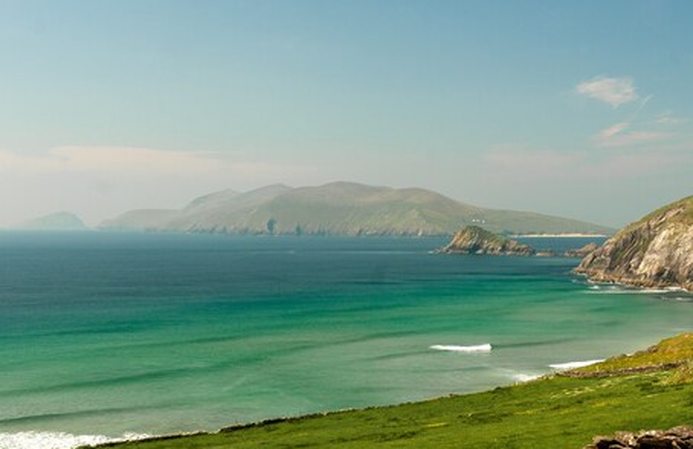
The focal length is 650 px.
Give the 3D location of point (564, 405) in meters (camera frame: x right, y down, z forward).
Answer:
(20.02, 16.85, 58.82)

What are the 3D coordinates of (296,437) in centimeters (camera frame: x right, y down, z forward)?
(-436, 1884, 5587)

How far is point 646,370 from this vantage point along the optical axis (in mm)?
74819

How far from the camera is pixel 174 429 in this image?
234 ft

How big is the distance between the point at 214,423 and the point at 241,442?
1862 centimetres

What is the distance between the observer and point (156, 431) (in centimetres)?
7119

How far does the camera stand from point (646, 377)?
6706 cm

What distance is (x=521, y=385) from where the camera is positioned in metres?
73.4

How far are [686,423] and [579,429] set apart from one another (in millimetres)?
6533

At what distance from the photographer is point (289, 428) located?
206 ft

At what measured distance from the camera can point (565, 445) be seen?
39.1m

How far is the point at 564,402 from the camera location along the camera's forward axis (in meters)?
60.7

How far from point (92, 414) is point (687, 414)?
215 ft

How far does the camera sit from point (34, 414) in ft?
258

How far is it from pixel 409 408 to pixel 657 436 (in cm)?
5273

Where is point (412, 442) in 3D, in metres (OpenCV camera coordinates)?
(4.95, 16.40, 47.58)
